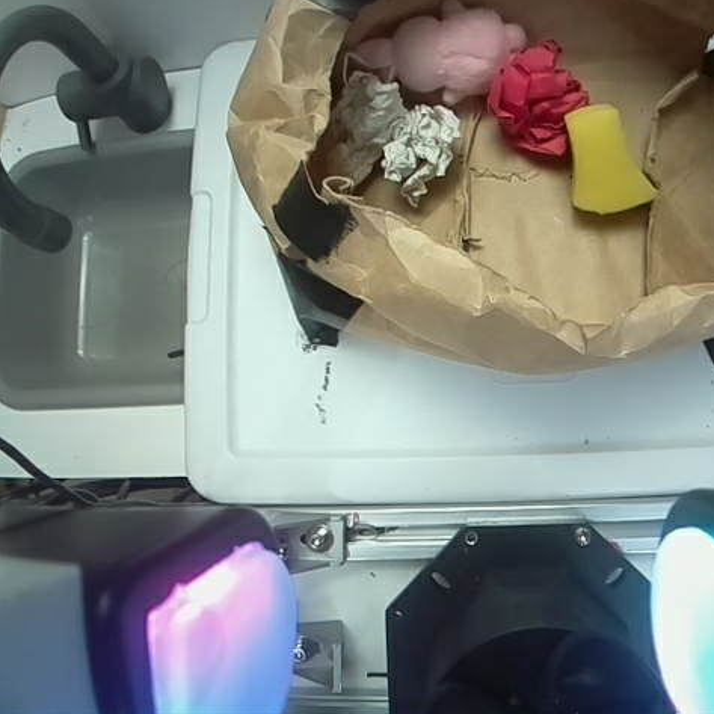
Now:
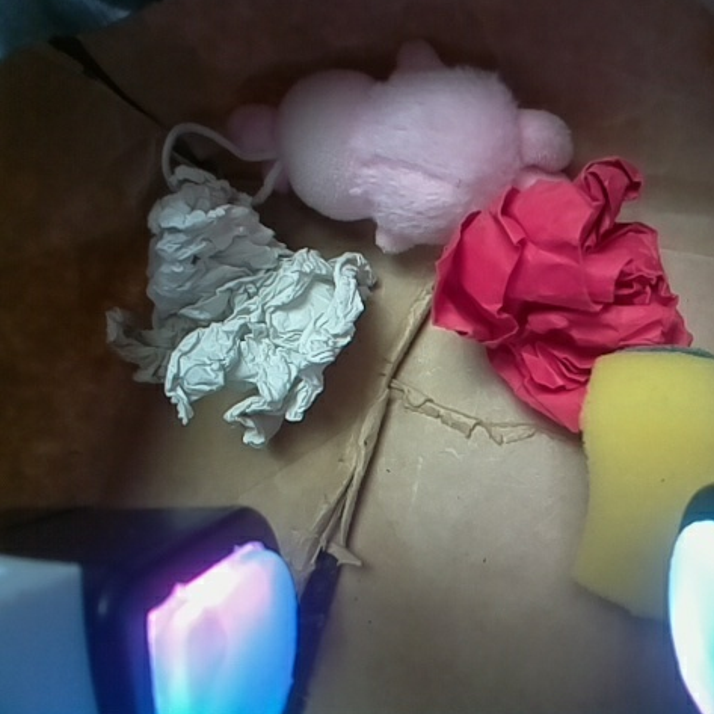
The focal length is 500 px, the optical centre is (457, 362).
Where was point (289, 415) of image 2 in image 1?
[439, 173]
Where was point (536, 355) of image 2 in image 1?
[536, 128]
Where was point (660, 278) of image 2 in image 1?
[578, 84]
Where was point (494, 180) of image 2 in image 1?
[502, 56]
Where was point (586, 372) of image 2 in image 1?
[559, 127]
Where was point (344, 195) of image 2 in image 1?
[435, 75]
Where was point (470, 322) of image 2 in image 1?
[509, 114]
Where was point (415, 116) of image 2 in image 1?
[466, 32]
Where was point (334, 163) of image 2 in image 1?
[430, 59]
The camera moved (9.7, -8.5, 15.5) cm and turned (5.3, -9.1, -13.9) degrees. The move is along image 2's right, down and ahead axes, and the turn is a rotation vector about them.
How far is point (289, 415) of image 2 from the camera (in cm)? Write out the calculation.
Match in image 1: (439, 173)
Lens distortion: small
With the camera's turn undone = (439, 173) rotated by (-5.3, 9.1, 13.9) degrees = (557, 232)
Disparity in x = 557 - 289 = 268 px
Pixels from centre = 557 - 457 = 100 px
Depth = (focal length * move right - pixels from centre * move ahead) / disparity = (500 * 9.7 - 100 * 15.5) / 268 = (4850 - 1550) / 268 = 3300 / 268 = 12.3 cm
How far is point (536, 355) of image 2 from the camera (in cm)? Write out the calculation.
Match in image 1: (536, 128)
Lens distortion: small
With the camera's turn undone = (536, 128) rotated by (-5.3, 9.1, 13.9) degrees = (665, 208)
Disparity in y = 208 - 355 = -147 px
Pixels from centre = 208 - 362 = -154 px
Depth = (focal length * move down - pixels from centre * move ahead) / disparity = (500 * (-8.5) - (-154) * 15.5) / (-147) = (-4250 - (-2387)) / (-147) = -1863 / (-147) = 12.7 cm
